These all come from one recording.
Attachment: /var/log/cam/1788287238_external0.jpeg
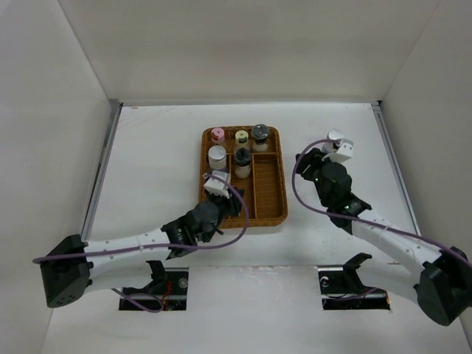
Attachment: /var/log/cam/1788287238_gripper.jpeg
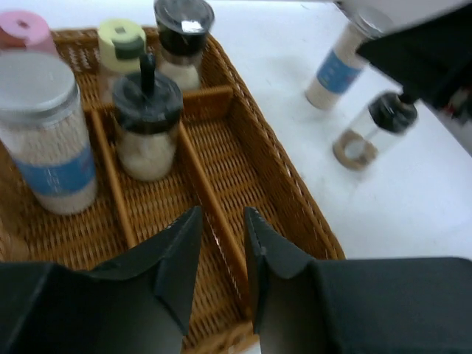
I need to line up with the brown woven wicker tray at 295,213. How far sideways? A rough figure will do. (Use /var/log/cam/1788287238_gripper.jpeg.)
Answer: right: 78mm
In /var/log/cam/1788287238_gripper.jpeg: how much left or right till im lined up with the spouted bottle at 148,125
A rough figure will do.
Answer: left: 68mm
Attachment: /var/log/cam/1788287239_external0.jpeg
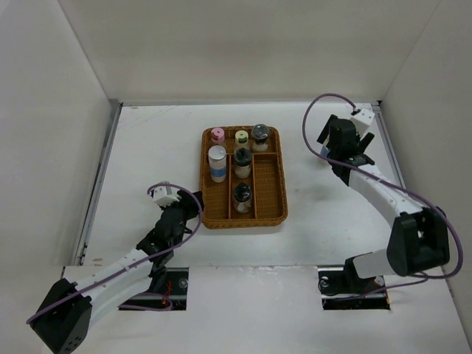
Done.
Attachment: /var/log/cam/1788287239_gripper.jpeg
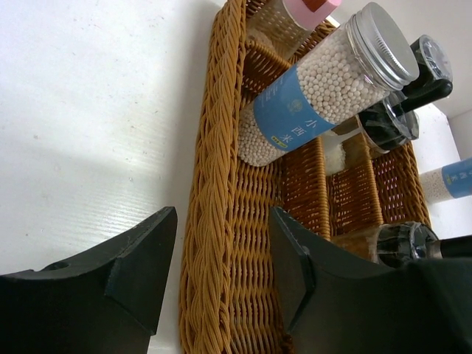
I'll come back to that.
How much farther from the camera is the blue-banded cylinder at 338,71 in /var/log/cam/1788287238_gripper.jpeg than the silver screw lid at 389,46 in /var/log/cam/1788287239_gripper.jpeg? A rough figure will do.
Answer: 260mm
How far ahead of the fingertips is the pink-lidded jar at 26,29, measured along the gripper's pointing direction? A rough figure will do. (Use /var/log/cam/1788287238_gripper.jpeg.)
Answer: 190mm
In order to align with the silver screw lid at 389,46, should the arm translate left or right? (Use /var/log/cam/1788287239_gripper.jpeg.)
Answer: right
